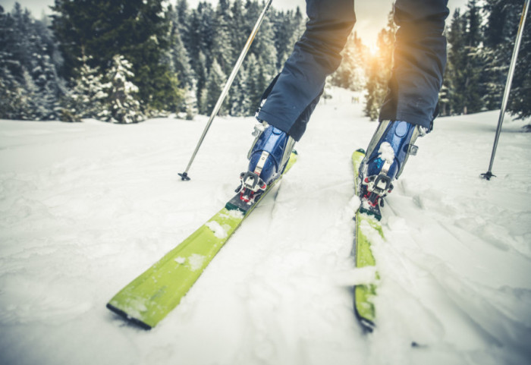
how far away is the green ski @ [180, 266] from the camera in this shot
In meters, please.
0.88 meters.
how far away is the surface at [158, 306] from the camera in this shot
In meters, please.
0.75 meters.
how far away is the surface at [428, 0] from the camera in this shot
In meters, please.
1.16 meters.
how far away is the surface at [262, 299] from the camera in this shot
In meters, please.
0.79 meters.
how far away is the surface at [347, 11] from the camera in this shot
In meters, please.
1.22 meters.
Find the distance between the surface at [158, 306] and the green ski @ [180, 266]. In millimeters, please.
152 millimeters.
